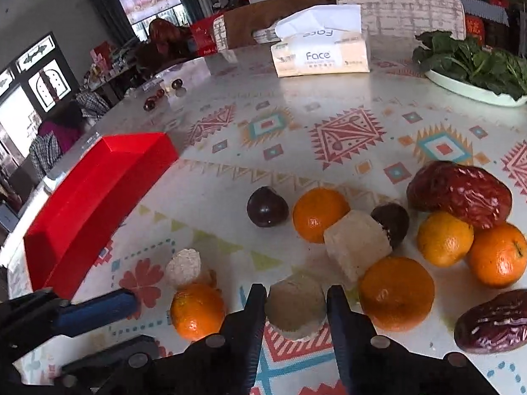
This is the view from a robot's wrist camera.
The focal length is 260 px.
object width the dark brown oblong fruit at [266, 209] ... 27 millimeters
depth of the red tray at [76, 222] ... 259 millimeters
